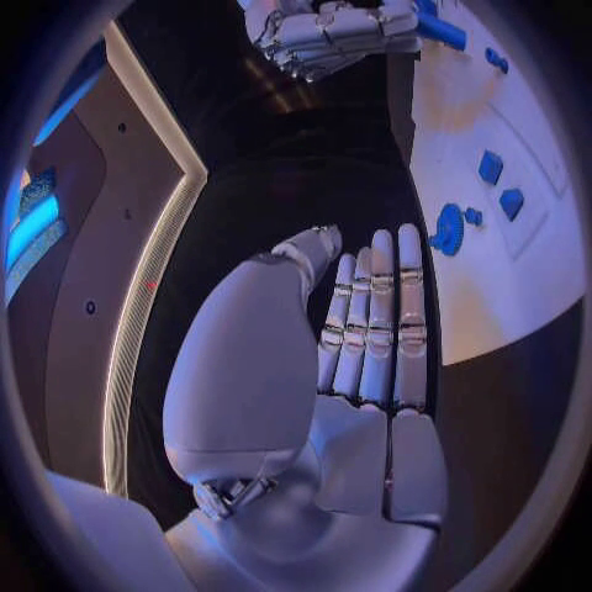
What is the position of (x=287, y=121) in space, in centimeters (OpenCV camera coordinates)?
(-7.4, -111.7, 104.8)

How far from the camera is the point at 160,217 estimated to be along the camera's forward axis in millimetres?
1128

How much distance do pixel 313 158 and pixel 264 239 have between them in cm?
57.6

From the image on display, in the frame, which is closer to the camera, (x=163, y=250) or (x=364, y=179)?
(x=364, y=179)

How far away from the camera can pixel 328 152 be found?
3.086 feet

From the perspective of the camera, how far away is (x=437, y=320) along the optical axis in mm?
229

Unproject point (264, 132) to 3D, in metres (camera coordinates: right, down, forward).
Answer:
(-0.280, -1.119, 1.144)

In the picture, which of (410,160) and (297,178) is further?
(297,178)

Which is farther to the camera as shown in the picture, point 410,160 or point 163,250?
point 163,250

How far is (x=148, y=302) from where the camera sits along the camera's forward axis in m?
1.078

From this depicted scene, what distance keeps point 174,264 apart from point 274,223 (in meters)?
0.961

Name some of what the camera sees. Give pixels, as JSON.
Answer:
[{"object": "round toothed blue gear", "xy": [447, 230]}]

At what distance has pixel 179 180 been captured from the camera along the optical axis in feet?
4.012

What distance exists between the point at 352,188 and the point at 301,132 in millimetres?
704

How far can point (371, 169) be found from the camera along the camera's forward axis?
2.580 feet

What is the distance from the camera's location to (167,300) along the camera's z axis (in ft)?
3.513

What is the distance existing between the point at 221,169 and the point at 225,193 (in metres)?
0.436

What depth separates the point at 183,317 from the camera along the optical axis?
3.130 ft
